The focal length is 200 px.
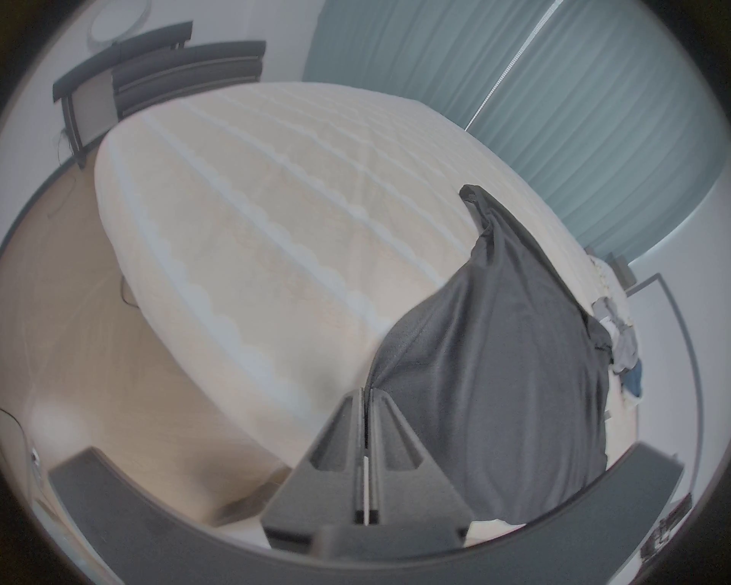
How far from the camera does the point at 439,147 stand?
15.47 inches

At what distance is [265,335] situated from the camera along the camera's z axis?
11.0 centimetres

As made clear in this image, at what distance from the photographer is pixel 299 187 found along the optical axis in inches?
6.75

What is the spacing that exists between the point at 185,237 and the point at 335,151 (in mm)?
203

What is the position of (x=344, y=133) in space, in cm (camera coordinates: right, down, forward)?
(-3.2, -25.0, 25.9)

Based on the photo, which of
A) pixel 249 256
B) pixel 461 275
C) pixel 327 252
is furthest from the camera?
pixel 461 275

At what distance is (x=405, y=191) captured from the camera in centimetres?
23.1

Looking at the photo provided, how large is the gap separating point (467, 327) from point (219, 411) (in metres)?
0.181

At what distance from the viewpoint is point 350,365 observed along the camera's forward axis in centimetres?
11.9

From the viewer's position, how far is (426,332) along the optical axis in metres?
0.139

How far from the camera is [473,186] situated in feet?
0.900

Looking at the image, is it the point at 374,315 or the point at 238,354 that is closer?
the point at 238,354

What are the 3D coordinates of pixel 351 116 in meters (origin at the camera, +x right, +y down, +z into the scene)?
(-0.026, -0.350, 0.313)

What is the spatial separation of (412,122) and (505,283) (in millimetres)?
540

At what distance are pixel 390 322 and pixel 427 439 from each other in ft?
0.270

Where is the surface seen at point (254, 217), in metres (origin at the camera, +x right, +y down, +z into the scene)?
(-0.089, -0.060, 0.140)

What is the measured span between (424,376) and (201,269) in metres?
0.166

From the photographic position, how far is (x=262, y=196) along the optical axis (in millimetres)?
152

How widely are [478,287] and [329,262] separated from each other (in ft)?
0.442

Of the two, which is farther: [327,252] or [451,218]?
[451,218]

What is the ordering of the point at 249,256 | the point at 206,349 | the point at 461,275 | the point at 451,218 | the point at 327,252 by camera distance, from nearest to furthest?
the point at 206,349, the point at 249,256, the point at 327,252, the point at 461,275, the point at 451,218

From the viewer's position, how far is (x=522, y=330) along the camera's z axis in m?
0.180

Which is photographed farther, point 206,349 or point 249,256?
point 249,256
